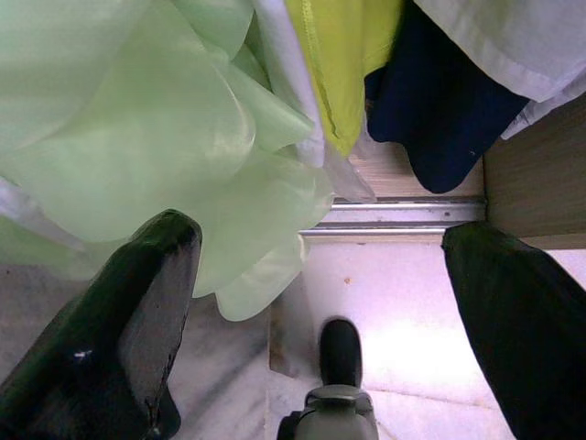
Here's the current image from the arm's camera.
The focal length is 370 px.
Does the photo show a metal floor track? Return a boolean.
True

